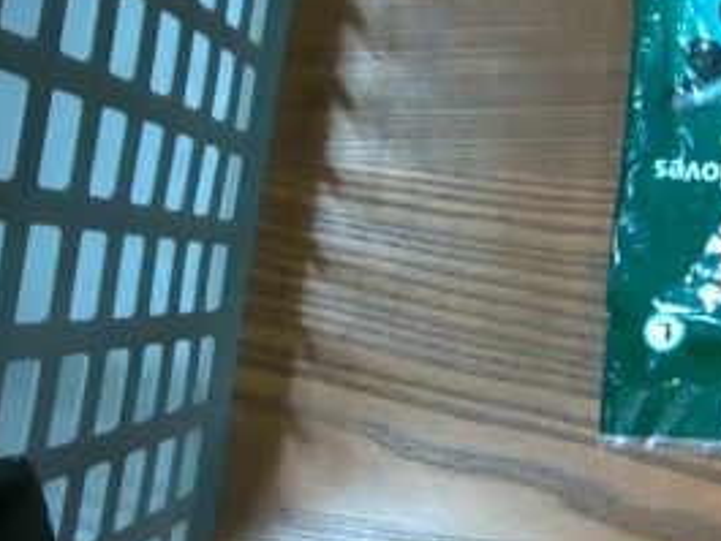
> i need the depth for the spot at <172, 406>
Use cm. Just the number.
34.3
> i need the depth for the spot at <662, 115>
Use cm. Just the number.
33.5
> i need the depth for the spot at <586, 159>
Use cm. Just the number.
36.0
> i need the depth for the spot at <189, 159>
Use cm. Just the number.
32.4
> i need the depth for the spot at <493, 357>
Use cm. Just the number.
37.3
